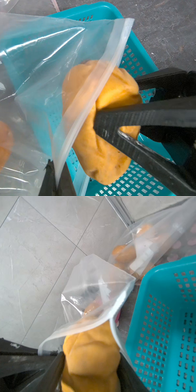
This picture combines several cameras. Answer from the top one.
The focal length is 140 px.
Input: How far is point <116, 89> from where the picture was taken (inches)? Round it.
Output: 4
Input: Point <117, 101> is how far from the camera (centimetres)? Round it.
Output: 11
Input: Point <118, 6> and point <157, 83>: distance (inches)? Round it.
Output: 17
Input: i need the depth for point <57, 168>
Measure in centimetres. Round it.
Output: 8
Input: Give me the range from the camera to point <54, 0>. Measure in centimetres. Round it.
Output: 38
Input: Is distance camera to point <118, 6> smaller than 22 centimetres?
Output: no
